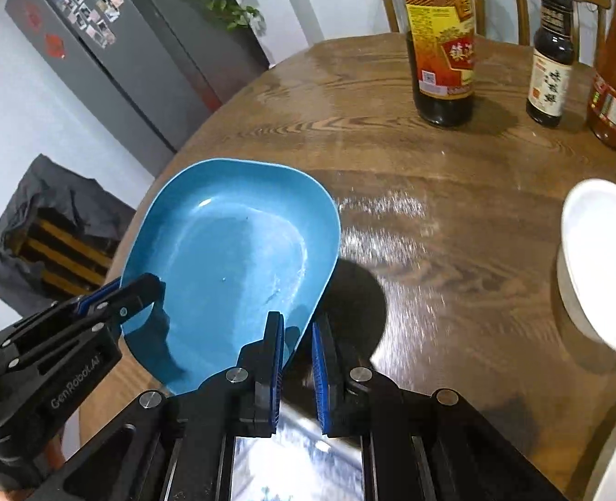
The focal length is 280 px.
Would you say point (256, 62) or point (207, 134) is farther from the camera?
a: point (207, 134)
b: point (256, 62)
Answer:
b
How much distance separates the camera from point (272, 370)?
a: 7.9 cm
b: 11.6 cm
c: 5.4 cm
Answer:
a
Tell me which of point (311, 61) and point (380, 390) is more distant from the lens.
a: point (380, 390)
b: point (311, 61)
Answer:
b
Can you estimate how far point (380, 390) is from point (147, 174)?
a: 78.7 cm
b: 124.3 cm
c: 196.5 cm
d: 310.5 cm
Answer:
c
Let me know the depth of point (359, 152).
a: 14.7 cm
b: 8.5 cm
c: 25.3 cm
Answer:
c
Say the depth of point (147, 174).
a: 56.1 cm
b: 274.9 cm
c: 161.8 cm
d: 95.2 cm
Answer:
c
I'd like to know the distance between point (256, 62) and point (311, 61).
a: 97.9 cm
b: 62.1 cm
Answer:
a
